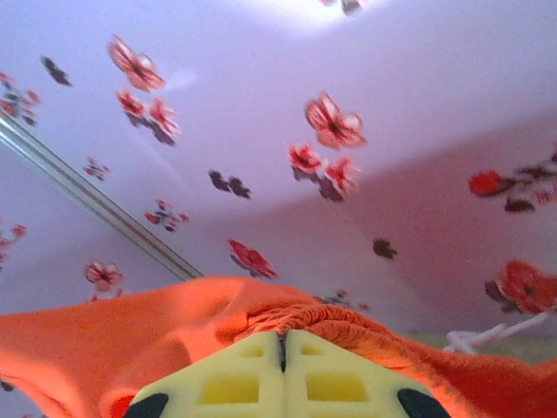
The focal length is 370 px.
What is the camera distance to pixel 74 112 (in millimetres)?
537

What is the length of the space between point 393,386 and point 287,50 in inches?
12.75

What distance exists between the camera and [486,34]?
0.265 m

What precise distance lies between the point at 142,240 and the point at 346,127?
0.534 metres

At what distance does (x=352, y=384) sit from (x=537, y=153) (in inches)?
13.11

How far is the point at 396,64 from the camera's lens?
0.307 meters

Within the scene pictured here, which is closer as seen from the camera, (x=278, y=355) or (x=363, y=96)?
(x=278, y=355)

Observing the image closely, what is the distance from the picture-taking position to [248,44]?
1.135 ft

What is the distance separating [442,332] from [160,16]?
1.961 ft

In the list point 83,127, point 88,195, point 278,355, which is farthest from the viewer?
point 88,195

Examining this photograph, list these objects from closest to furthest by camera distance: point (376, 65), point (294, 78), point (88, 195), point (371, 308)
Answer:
point (376, 65) → point (294, 78) → point (371, 308) → point (88, 195)

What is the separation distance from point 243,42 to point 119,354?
28.6 cm

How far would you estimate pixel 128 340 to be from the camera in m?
0.180

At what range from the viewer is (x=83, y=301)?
2.205 feet

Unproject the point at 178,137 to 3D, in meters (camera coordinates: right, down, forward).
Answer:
(-0.134, -0.096, 0.491)

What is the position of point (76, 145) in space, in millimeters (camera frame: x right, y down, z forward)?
(-336, -105, 608)

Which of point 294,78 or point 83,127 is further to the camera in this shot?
point 83,127

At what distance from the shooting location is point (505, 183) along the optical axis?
0.352m

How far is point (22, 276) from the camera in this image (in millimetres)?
614

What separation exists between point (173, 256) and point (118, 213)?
5.70 inches

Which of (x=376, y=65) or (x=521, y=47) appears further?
(x=376, y=65)

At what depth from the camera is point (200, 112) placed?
1.446 ft

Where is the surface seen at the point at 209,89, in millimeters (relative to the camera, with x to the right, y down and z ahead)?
(-76, -132, 407)
